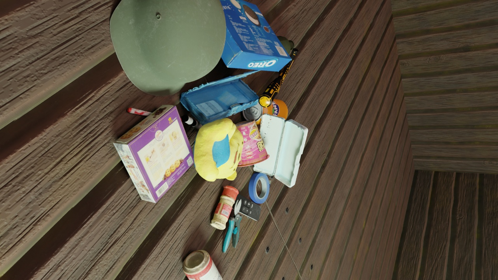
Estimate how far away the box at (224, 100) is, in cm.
86.2
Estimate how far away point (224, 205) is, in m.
0.894
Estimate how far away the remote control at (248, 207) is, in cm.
103.0
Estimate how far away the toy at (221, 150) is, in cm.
83.9
